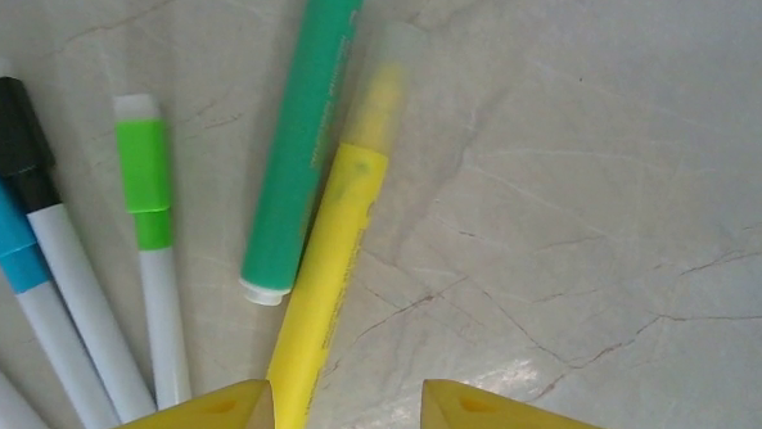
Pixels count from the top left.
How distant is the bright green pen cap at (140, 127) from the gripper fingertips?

approx. 8.8 centimetres

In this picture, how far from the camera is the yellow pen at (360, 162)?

approx. 13.8 centimetres

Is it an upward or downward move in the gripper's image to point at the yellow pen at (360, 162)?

up

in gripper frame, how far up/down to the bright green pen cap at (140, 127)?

up 3.5 centimetres

